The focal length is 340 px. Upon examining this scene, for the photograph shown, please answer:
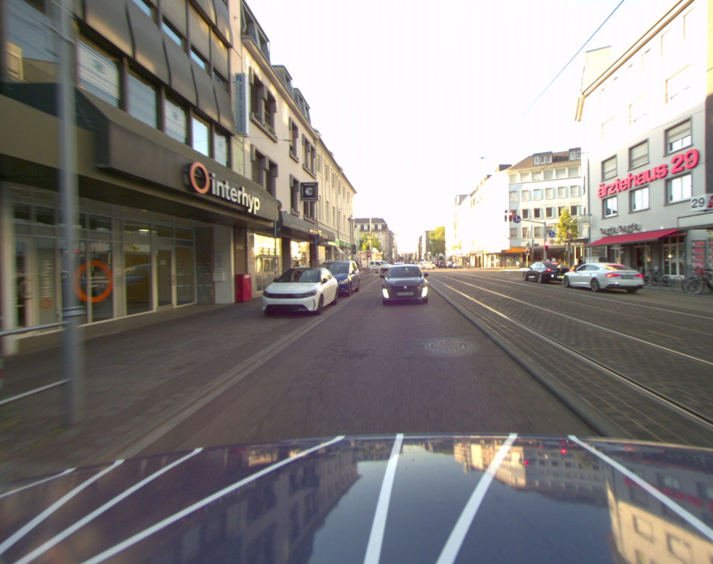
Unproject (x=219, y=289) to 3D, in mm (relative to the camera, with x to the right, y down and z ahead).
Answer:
(-5158, 269, 13942)

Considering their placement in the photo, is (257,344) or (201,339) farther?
(201,339)

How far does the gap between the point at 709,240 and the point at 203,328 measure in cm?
2394

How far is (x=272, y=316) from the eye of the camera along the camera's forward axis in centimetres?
1072

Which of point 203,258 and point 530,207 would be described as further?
point 530,207

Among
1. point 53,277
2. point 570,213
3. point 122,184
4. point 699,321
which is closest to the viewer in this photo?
point 53,277

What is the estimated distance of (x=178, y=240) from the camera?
48.7 ft

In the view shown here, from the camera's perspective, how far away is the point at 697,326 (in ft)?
21.8

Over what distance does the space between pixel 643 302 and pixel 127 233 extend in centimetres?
1879

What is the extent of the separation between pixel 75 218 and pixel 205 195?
131 inches

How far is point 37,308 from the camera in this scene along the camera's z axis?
8.57 metres

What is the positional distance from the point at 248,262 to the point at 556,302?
12.4 m

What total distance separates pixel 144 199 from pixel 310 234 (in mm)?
11901

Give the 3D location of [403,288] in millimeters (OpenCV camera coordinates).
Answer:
(1853, 241, 12476)

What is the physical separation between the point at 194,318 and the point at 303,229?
7704 mm

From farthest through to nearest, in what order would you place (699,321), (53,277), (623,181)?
(623,181)
(699,321)
(53,277)

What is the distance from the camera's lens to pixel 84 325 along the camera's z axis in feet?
34.8

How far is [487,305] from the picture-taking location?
1092 centimetres

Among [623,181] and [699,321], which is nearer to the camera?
[699,321]

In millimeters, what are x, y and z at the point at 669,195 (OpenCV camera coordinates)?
(19395, -5353, 18080)

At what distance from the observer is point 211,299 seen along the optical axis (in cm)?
1487

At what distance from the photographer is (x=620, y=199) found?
22.5 m

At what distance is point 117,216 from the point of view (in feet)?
34.5
